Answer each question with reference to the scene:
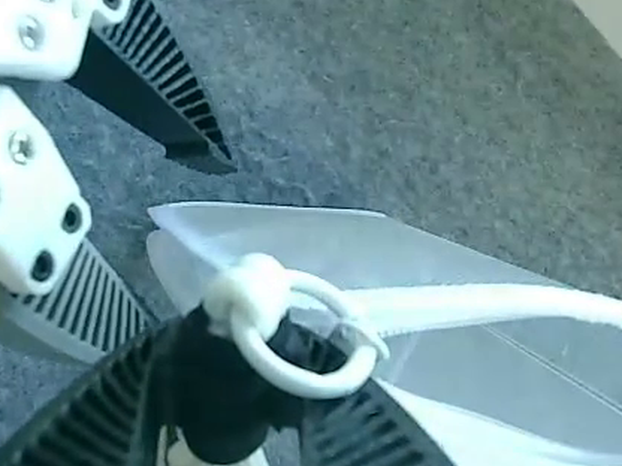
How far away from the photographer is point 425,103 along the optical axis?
0.41 meters

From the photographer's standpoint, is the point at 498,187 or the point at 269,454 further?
the point at 498,187

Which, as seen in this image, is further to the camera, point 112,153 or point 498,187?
point 498,187

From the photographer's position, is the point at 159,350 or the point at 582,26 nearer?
the point at 159,350

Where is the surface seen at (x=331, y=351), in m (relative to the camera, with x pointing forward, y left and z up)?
(0.107, -0.003, -0.019)

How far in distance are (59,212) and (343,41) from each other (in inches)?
12.02

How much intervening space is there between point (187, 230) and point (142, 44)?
0.16 m

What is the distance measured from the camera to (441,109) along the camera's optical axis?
0.41 metres

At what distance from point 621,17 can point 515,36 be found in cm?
8.4

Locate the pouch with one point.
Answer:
(474, 344)

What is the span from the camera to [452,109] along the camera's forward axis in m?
0.41

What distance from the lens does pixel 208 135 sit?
175mm

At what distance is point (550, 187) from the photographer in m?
0.42

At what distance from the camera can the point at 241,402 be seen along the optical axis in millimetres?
107

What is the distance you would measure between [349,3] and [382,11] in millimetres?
23

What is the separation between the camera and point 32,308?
4.71 inches

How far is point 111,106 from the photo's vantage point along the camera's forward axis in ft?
0.53

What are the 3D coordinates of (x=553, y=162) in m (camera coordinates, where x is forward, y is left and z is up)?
(0.428, -0.150, 0.044)
